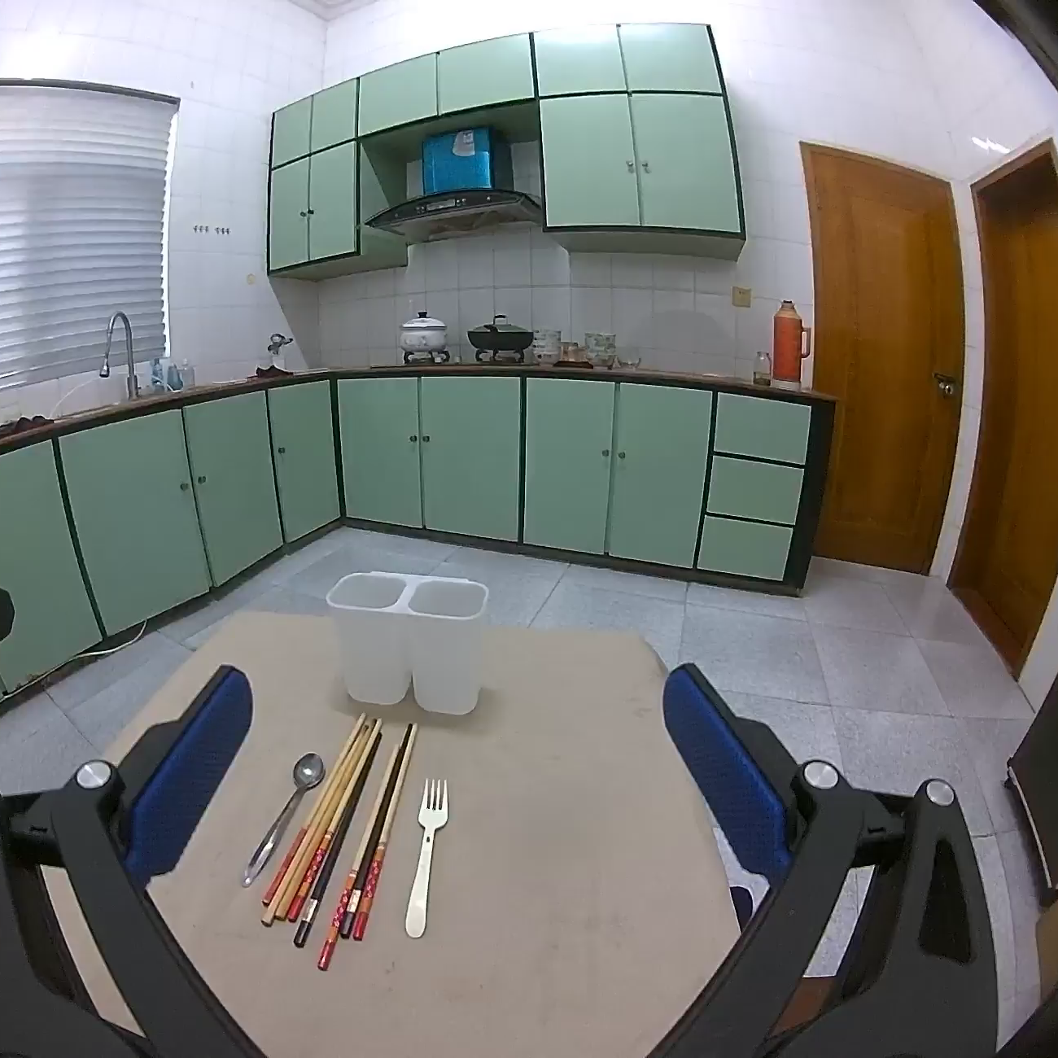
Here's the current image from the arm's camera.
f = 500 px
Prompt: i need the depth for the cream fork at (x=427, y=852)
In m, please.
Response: The range from the camera to the cream fork at (x=427, y=852) is 0.326 m.

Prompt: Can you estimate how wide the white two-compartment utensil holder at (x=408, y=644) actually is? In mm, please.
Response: The white two-compartment utensil holder at (x=408, y=644) measures 139 mm across.

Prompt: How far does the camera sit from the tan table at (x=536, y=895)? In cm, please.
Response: Measured from the camera, the tan table at (x=536, y=895) is 28.6 cm away.

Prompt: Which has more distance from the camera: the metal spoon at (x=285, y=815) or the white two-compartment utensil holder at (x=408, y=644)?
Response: Depth comparison of the white two-compartment utensil holder at (x=408, y=644) and the metal spoon at (x=285, y=815): the farther is the white two-compartment utensil holder.

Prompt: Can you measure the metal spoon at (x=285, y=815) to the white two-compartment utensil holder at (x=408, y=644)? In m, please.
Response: From the metal spoon at (x=285, y=815) to the white two-compartment utensil holder at (x=408, y=644) it is 0.199 m.

